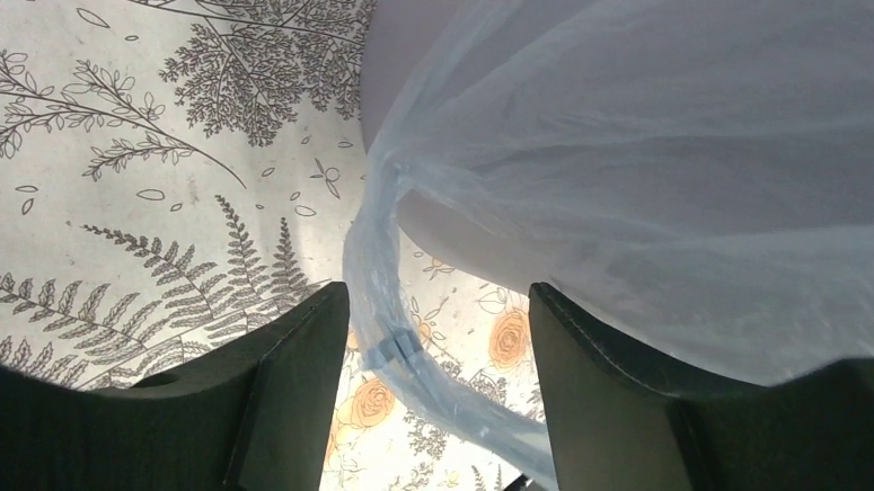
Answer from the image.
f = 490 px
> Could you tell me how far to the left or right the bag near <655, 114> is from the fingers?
right 5.7 cm
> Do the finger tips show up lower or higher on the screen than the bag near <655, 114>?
lower
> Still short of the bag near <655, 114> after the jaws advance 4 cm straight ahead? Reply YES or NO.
NO
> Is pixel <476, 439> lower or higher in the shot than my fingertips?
lower
